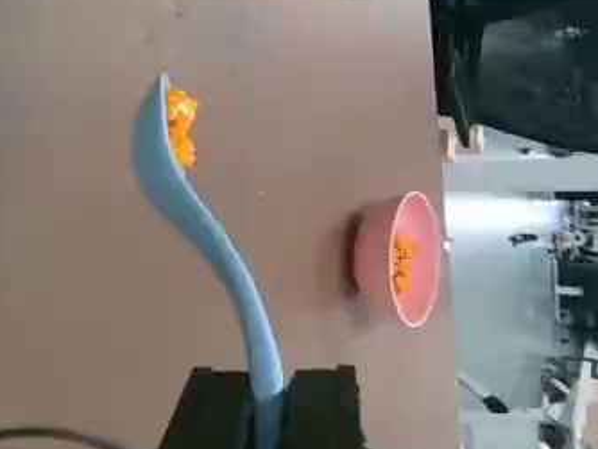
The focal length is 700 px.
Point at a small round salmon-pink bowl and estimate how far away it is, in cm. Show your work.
Position in the image: (373, 265)
Opposite edges: (392, 318), (401, 196)
Size in the image = sqrt((401 - 392)**2 + (318 - 196)**2) = 122 px
Actual size ~ 11.5 cm
Distance = focal length * actual size / size in the image = 700 * 11.5 / 122 = 66.0 cm
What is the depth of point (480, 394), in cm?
278.4
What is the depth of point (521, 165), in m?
2.576
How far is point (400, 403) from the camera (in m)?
0.805
